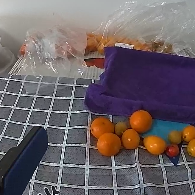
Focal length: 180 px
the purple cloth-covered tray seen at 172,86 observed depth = 422 millimeters
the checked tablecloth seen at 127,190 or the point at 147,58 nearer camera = The checked tablecloth seen at 127,190
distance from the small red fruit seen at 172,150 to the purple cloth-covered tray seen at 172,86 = 193 millimeters
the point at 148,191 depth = 242 millimeters
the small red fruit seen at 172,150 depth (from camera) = 282 millimeters
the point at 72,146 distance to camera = 312 millimeters
